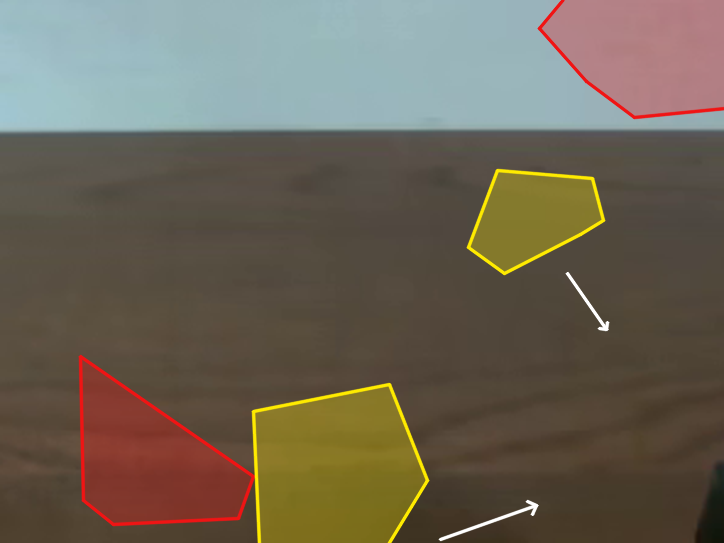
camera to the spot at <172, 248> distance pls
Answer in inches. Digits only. 18.3
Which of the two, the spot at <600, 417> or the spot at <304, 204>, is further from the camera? spot at <304, 204>
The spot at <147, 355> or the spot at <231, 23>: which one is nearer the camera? spot at <147, 355>
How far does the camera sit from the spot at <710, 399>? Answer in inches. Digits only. 14.7
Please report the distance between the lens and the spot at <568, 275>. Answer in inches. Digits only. 17.9
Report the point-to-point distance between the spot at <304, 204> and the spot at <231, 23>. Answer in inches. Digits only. 6.1
